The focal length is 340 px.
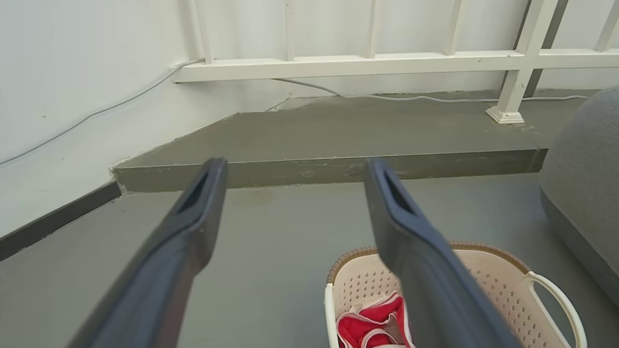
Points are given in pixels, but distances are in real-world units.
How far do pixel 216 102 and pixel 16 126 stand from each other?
17.46 inches

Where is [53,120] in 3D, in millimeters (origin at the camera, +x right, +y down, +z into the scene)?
(-484, -100, 593)

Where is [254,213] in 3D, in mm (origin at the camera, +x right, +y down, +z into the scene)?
(-122, 85, 748)

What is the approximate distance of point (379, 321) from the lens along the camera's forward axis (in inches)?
20.81

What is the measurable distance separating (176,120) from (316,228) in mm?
431

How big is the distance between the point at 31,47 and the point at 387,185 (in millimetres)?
680

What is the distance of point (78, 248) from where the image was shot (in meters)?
0.658

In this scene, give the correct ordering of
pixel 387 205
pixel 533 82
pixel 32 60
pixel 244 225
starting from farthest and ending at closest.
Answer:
pixel 533 82 → pixel 244 225 → pixel 32 60 → pixel 387 205

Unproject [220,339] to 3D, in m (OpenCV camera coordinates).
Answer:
(-0.139, 0.258, 0.535)

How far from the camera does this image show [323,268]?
2.109 ft

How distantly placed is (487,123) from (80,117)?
0.968 metres

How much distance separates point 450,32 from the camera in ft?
2.563

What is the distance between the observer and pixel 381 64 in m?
0.791

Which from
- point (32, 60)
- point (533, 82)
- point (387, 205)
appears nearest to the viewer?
point (387, 205)

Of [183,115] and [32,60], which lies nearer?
[32,60]

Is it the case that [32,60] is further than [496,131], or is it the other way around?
[496,131]

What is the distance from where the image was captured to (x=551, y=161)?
2.123ft

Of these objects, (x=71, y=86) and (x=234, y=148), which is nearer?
(x=71, y=86)

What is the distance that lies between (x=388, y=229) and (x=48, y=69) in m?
0.697

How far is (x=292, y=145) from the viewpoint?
0.831m

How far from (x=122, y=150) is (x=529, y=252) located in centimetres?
86.5

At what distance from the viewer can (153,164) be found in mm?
752

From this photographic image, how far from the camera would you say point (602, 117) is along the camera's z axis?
551 mm
